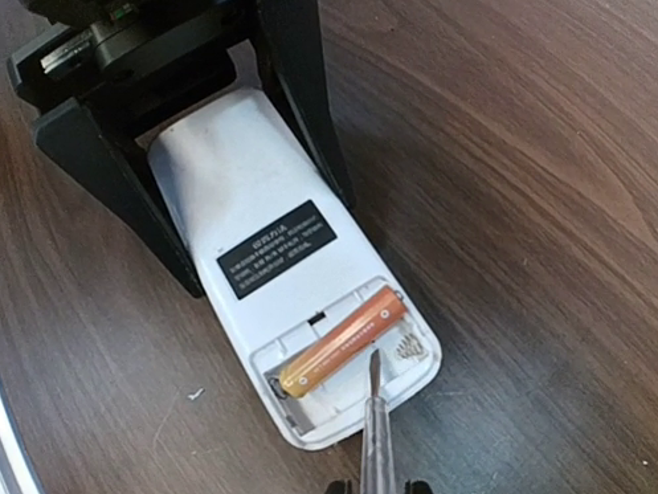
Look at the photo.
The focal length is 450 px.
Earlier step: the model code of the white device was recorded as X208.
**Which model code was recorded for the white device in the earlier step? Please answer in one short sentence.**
The recorded model code was X208.

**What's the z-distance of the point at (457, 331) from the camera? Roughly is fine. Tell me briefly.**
Estimated at 16 centimetres.

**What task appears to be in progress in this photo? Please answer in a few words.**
Removing or replacing a remote control's battery

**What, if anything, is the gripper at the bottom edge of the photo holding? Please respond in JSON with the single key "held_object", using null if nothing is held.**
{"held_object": "screwdriver"}

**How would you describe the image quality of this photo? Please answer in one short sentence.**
The image is slightly soft and low in resolution, although the main objects remain clearly visible.

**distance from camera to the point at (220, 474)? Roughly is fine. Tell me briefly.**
Somewhere near 14 centimetres.

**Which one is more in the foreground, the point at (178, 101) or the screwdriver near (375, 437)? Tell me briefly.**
Should be the screwdriver near (375, 437).

